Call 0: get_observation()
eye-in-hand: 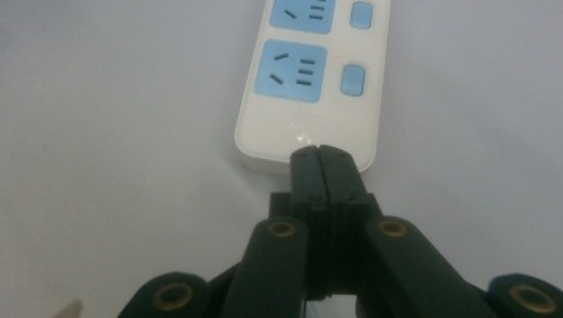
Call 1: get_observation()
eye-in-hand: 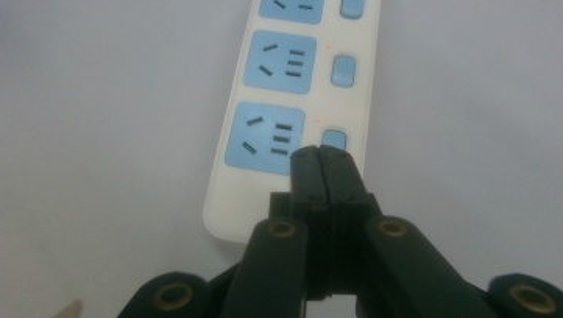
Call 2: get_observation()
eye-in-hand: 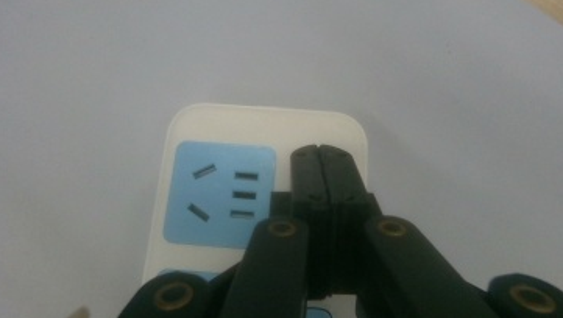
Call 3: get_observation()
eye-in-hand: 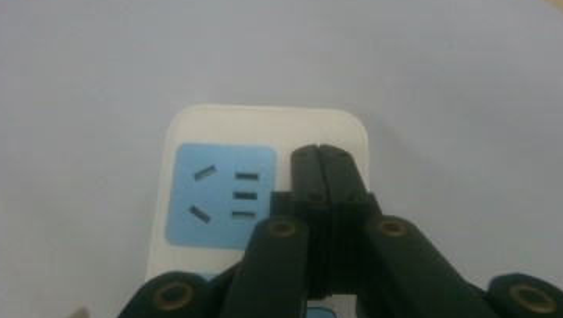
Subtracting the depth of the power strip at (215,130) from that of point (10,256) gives 2.3 centimeters.
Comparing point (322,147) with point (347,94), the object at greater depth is point (347,94).
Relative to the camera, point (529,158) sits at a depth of 14.2 centimeters.
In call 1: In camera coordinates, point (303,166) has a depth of 10.2 centimeters.
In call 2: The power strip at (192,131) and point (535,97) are 15.2 centimeters apart.
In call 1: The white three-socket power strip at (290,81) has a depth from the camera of 17.4 centimeters.
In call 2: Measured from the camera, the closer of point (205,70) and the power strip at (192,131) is the power strip at (192,131).
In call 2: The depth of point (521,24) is 15.9 centimeters.
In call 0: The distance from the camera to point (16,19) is 22.4 centimeters.
